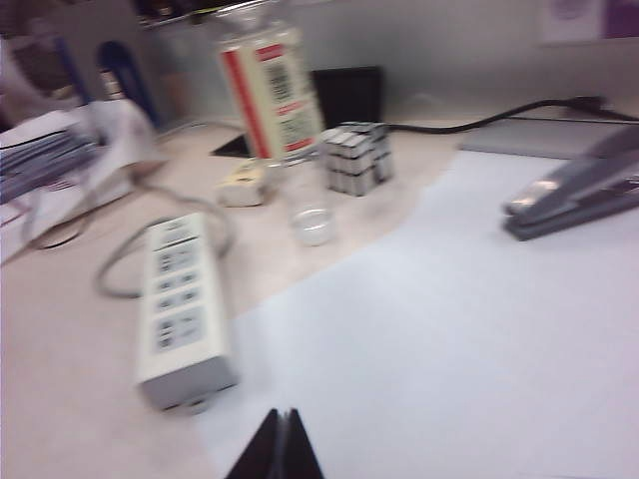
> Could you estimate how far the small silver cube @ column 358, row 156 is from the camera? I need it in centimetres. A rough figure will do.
46cm.
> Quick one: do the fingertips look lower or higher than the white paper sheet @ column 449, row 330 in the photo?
Lower.
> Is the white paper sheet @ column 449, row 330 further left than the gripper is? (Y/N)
N.
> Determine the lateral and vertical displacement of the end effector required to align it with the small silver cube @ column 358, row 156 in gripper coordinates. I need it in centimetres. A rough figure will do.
4cm to the right, then 9cm down.
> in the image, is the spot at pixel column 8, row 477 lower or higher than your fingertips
Lower.
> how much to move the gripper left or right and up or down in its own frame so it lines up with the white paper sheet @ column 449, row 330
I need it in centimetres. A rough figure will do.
9cm to the right, then 12cm down.
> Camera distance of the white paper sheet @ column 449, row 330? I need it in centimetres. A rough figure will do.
29cm.
